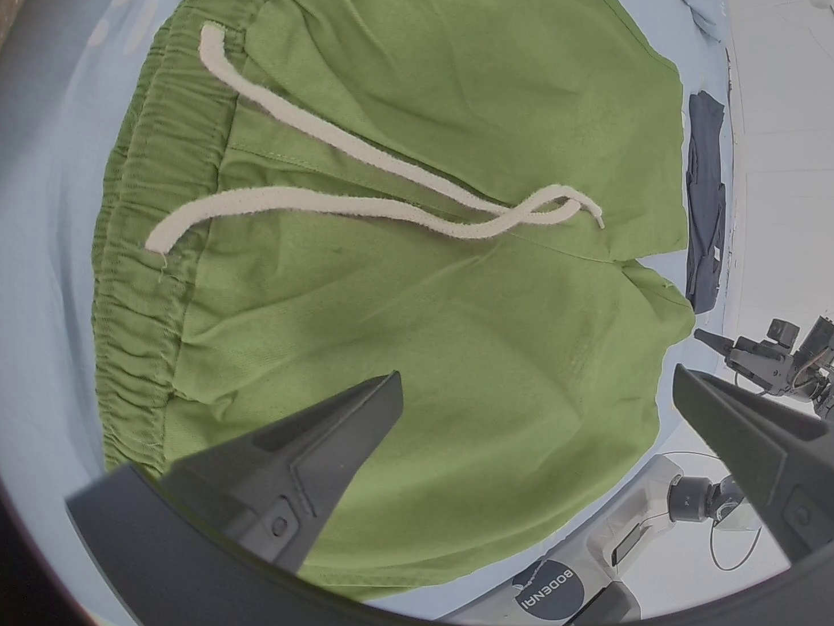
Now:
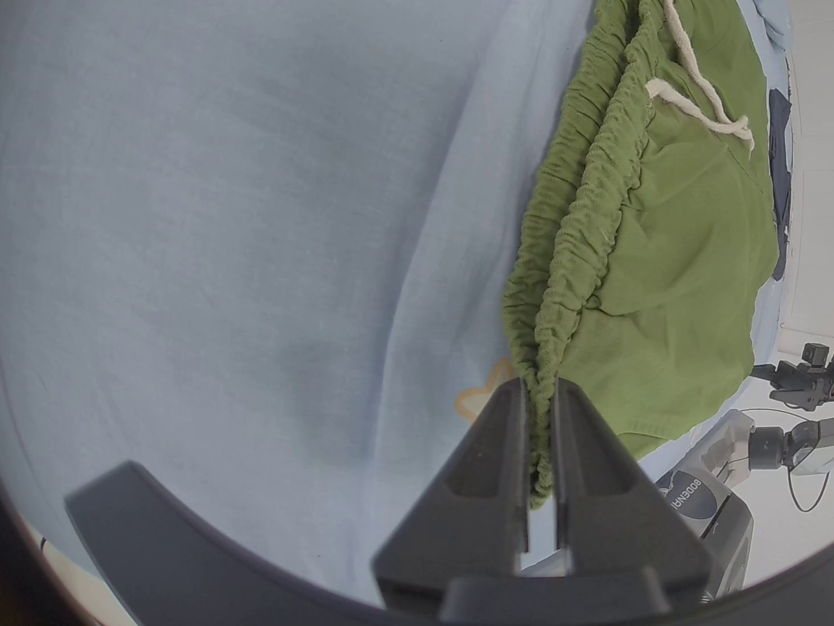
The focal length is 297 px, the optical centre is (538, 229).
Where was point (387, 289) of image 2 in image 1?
out of view
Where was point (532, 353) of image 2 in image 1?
moved
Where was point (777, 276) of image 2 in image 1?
[706, 309]
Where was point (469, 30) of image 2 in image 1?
out of view
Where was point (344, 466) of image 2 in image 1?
out of view
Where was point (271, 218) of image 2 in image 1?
out of view
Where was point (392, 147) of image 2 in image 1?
out of view
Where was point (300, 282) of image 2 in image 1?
out of view
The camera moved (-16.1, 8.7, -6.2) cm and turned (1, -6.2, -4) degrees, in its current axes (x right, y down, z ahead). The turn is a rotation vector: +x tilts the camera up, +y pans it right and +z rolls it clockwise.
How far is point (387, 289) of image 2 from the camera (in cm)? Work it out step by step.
Match in image 1: out of view, so can't triangulate
Depth ≈ 7.5 cm
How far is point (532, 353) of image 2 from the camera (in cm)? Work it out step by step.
Match in image 1: it moved, so can't triangulate
Depth ≈ 9.0 cm
